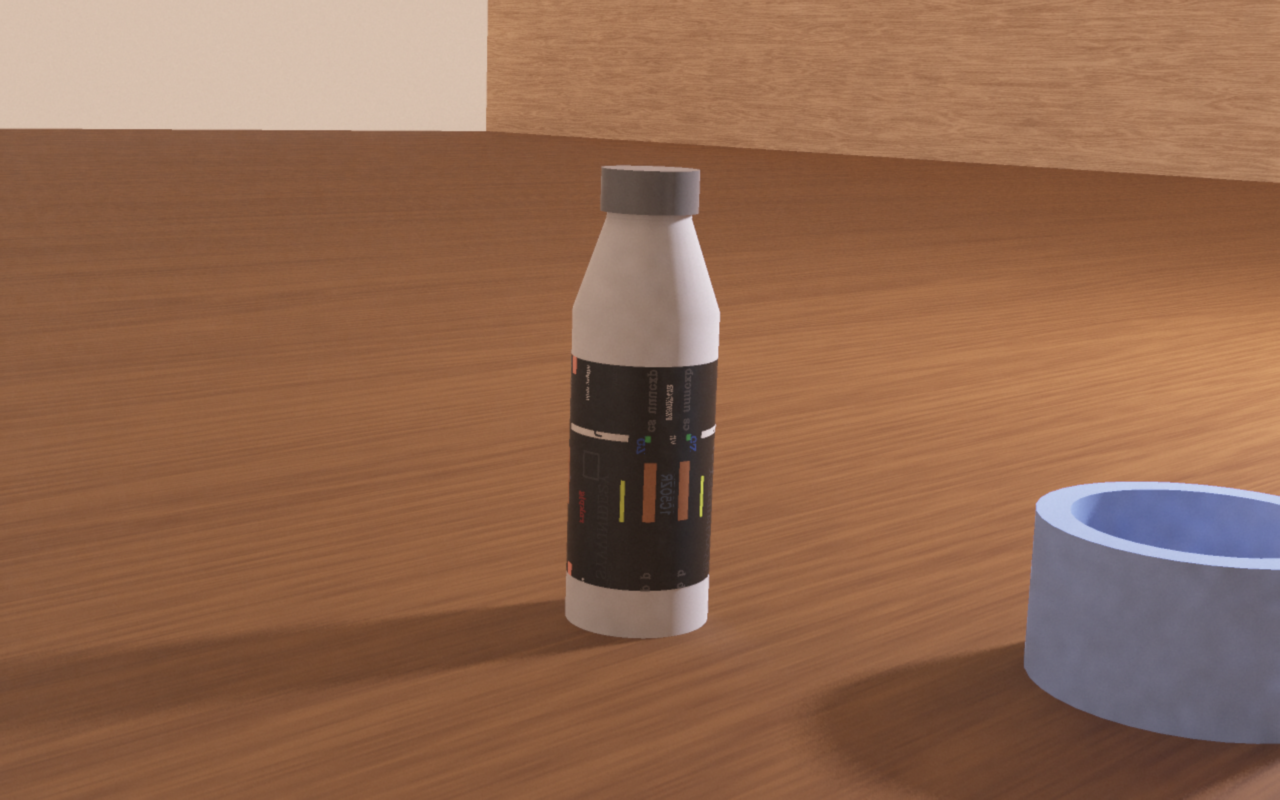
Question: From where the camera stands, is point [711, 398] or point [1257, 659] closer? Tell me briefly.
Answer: Point [1257, 659] is the nearer one.

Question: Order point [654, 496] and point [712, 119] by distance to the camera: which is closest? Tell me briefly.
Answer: Closer: point [654, 496]

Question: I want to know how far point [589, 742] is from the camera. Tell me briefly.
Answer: Roughly 421 mm from the viewpoint.

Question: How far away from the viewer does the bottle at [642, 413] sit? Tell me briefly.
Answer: Looks like 488 mm.

